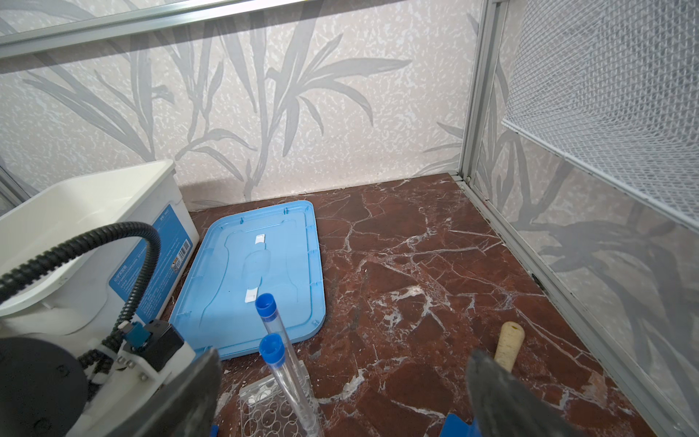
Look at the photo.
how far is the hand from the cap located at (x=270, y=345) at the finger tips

99 mm

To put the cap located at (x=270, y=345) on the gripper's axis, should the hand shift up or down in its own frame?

down

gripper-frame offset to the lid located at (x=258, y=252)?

160 mm to the left, 190 mm down and 356 mm forward

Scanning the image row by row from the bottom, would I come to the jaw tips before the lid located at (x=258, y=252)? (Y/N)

Y

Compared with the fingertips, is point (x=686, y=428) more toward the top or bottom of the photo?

bottom

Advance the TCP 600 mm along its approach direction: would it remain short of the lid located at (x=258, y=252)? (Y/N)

N

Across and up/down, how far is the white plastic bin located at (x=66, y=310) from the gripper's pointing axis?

299 mm to the left and 117 mm down

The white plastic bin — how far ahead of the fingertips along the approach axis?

141 mm

